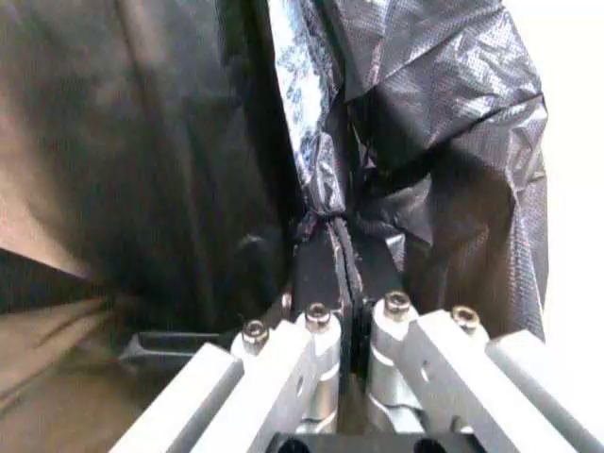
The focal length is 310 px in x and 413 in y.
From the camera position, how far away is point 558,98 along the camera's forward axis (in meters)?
0.200

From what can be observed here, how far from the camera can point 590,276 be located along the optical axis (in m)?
0.254

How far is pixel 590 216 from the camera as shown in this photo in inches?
9.11

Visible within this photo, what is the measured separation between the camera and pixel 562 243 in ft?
0.796

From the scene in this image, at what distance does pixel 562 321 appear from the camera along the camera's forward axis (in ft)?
0.890

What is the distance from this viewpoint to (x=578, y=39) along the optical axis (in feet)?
0.607
